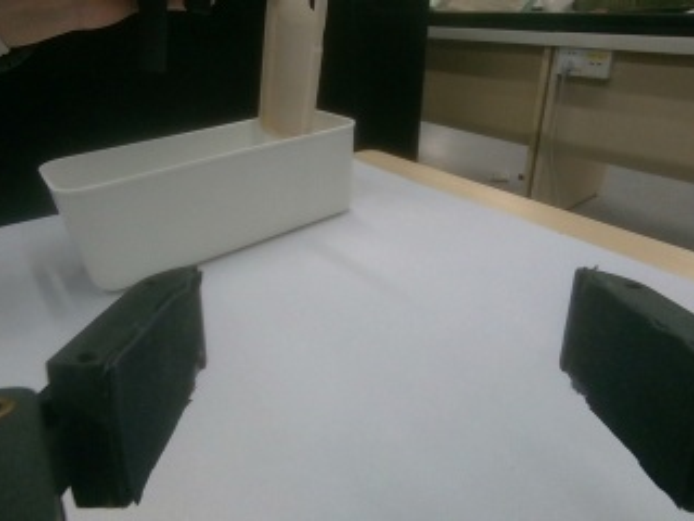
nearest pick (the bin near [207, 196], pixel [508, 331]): pixel [508, 331]
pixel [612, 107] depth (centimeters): 157
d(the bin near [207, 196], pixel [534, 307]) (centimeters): 28
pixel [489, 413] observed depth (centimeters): 27
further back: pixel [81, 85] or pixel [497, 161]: pixel [497, 161]
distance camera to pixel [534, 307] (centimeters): 36
